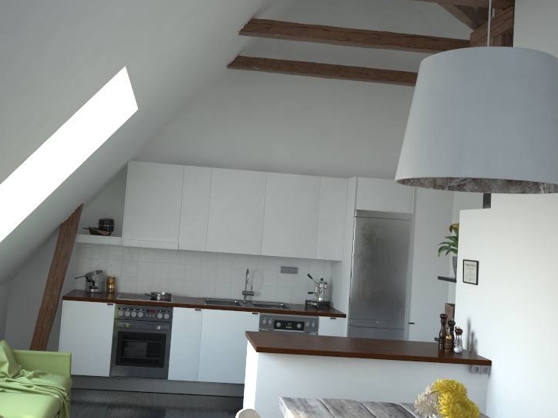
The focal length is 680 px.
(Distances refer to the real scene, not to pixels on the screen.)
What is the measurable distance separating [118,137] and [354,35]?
92.8 inches

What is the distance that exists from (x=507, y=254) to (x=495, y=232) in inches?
9.7

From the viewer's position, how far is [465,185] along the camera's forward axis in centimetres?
318

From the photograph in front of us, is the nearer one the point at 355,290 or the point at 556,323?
the point at 556,323

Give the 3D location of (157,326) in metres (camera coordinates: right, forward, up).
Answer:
(-1.23, 6.82, -1.19)

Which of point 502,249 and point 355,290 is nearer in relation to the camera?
point 502,249

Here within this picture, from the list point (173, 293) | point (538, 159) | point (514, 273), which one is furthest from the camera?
point (173, 293)

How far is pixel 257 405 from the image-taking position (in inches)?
186

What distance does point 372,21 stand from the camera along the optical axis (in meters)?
8.09

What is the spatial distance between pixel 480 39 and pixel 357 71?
221 cm

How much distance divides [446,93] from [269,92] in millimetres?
5360

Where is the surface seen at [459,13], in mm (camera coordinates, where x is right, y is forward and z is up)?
(1400, 5315, 1521)

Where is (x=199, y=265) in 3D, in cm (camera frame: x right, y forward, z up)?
(-90, 769, -64)

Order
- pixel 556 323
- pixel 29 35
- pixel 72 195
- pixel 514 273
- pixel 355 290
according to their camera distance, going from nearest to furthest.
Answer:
1. pixel 29 35
2. pixel 556 323
3. pixel 514 273
4. pixel 72 195
5. pixel 355 290

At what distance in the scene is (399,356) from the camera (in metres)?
4.84

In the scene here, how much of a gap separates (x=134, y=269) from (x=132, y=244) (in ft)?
1.84

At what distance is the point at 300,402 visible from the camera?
12.4 ft

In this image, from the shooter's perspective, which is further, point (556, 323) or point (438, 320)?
point (438, 320)

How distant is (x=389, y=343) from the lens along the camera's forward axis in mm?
5354

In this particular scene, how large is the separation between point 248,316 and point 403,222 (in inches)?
75.2

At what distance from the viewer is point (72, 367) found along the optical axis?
6727 millimetres

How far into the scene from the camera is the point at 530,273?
451cm

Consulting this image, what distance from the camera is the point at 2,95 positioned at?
2592 millimetres
